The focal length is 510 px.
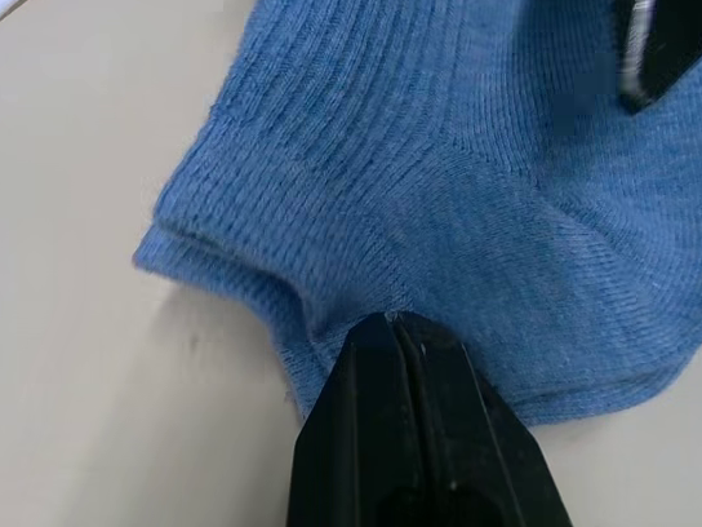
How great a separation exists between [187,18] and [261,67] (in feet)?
0.300

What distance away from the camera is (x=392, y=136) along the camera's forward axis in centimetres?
9.8

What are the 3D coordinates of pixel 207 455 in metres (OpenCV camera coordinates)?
(-0.026, 0.035, 0.092)

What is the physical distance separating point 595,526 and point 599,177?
63mm

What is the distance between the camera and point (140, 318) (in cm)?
10.7

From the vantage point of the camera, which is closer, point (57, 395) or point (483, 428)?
point (483, 428)

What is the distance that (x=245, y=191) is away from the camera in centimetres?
7.9

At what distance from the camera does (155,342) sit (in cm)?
10.4

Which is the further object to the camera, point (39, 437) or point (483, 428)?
point (39, 437)

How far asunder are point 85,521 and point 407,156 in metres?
0.088

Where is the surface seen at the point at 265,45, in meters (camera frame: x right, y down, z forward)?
(-0.014, -0.036, 0.086)

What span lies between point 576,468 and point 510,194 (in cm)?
5.0

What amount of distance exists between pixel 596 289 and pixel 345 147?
50 millimetres

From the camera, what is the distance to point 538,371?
0.086 meters

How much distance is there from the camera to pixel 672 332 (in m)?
0.085

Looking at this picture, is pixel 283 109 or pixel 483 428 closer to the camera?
pixel 483 428

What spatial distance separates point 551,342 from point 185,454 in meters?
0.068

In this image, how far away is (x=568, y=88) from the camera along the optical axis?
10.9 cm

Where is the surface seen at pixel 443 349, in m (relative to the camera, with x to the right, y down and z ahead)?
(0.014, 0.013, 0.078)

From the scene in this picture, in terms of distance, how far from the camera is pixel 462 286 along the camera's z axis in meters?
0.094

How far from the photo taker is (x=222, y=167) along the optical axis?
0.256 feet
